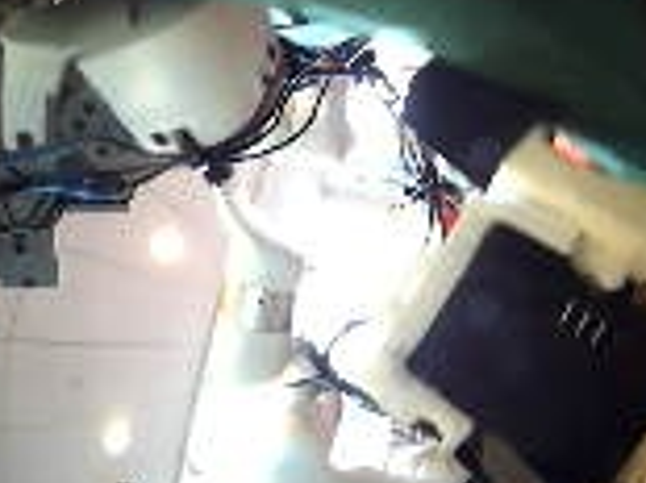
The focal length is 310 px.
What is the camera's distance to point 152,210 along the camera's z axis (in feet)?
7.051

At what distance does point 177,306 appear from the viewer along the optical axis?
8.613ft

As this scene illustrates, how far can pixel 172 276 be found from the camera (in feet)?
8.226

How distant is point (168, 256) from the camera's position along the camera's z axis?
2.419 meters

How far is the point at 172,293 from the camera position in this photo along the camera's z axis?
253.7 centimetres

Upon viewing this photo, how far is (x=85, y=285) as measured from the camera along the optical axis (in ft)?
5.543

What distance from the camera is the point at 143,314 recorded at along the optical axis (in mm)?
2244

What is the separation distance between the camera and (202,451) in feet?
9.617

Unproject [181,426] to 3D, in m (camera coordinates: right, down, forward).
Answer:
(-1.506, 1.955, 2.878)

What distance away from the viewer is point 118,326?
2012 mm

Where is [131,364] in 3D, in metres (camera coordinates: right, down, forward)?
(-1.514, 0.972, 2.170)

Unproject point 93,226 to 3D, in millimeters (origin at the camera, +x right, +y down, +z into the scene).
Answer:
(-1414, -78, 1686)
